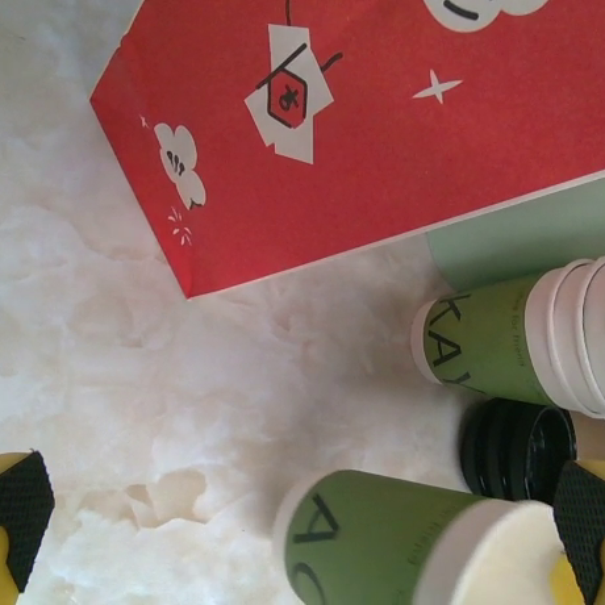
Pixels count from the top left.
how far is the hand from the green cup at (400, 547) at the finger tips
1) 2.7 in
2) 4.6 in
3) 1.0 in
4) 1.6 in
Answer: 2)
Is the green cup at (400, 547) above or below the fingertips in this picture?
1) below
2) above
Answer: 1)
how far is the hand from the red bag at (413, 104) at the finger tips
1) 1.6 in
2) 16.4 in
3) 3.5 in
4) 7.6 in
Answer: 3)
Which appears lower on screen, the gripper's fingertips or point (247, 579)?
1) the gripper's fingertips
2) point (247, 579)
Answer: 2)
